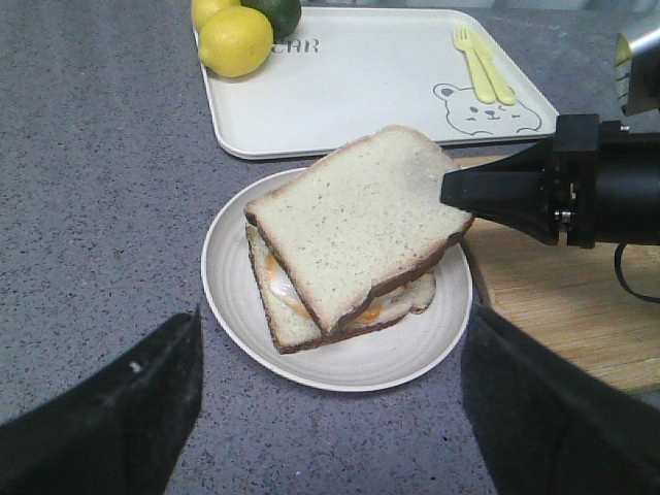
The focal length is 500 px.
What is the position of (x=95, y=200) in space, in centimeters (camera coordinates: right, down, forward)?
(-18.7, -1.9, 40.5)

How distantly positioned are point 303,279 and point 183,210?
141 mm

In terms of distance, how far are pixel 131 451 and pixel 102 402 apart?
0.01 metres

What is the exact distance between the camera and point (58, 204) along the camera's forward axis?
0.40 metres

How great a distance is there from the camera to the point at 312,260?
333 mm

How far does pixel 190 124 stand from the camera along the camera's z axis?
1.581 feet

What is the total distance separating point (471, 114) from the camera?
569mm

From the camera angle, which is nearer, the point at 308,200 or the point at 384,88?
the point at 308,200

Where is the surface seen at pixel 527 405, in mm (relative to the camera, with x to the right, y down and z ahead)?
(33, 30, 85)

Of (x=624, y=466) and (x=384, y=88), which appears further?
(x=384, y=88)

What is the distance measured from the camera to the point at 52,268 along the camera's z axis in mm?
359

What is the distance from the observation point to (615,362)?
36.7 cm

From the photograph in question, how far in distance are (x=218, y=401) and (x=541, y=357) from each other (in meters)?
0.27

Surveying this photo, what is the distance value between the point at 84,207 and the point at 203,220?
9.2 centimetres

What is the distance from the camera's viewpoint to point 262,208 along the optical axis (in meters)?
0.36

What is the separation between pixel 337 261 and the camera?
0.33 meters

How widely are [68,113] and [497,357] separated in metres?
0.48

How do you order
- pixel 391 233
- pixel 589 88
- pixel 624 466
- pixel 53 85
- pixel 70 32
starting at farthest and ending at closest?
pixel 589 88 → pixel 70 32 → pixel 53 85 → pixel 391 233 → pixel 624 466

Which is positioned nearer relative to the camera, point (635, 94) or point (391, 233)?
point (635, 94)

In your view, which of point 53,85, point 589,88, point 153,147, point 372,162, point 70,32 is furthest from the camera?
point 589,88

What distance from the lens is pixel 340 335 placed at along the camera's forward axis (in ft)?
1.13

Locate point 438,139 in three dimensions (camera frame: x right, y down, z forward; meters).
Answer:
(0.112, -0.088, 0.527)

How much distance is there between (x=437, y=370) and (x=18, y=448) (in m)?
0.32
